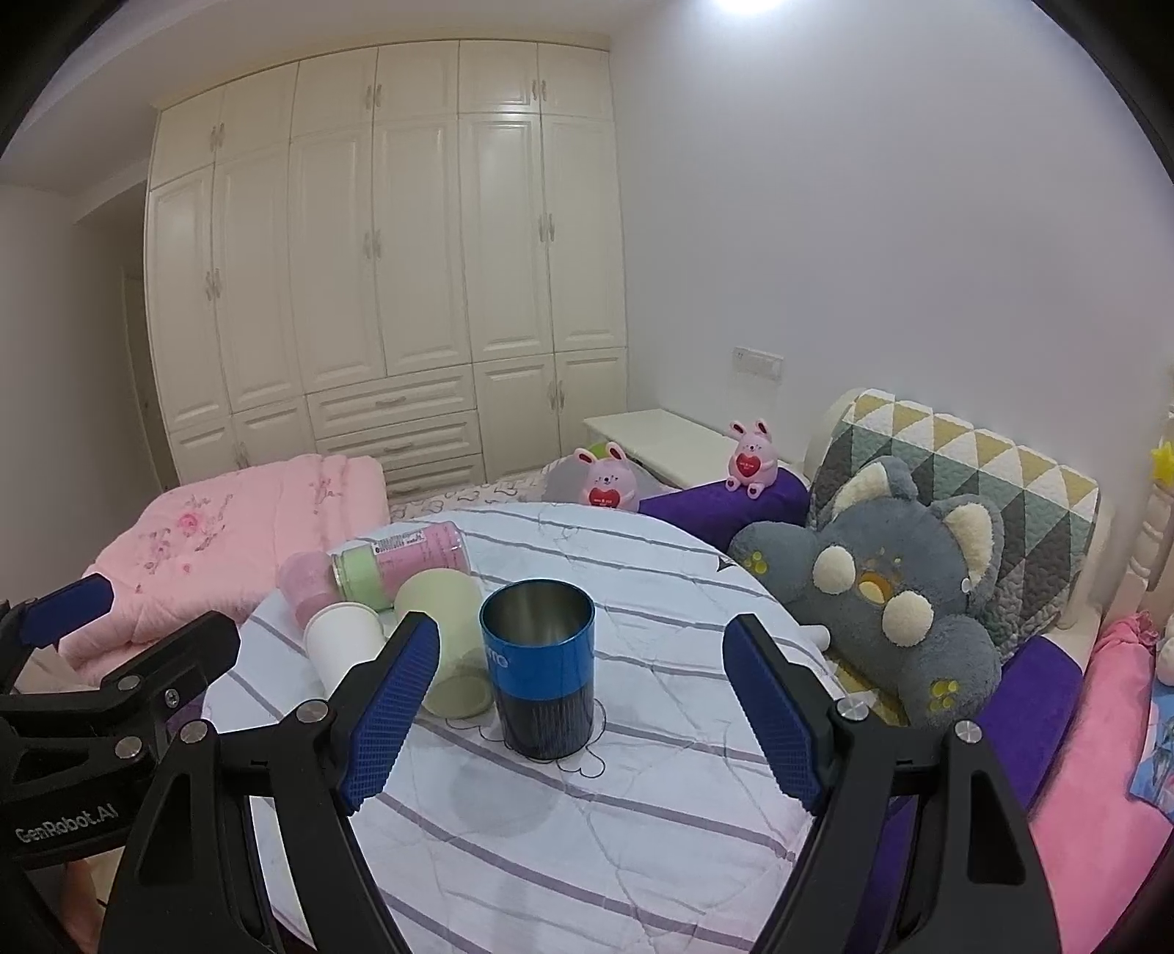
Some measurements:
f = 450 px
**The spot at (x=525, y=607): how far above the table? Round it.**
around 4 inches

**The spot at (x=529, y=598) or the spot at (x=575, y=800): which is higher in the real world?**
the spot at (x=529, y=598)

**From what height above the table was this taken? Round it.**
around 10 inches

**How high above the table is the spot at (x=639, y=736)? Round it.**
around 0 inches

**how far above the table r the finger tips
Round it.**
around 7 inches

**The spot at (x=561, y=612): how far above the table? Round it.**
around 3 inches

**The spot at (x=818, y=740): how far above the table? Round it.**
around 8 inches

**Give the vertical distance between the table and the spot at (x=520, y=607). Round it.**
around 4 inches

